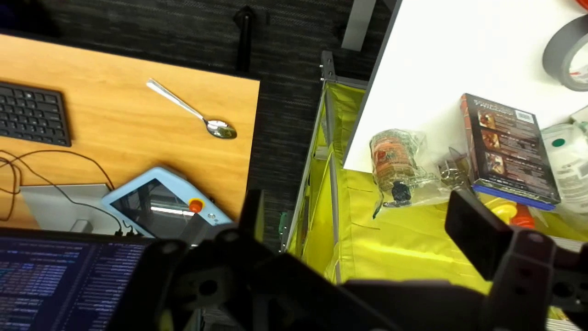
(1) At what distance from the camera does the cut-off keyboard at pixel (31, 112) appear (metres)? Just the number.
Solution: 0.674
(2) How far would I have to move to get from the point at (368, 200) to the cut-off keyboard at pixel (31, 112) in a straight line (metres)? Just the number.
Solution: 0.696
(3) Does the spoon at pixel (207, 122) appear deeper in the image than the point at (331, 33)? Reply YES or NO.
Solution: NO
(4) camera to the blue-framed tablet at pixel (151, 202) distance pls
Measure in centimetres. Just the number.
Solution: 77.9
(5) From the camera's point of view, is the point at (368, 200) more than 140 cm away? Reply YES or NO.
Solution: NO
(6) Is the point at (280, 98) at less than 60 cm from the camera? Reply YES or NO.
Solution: NO
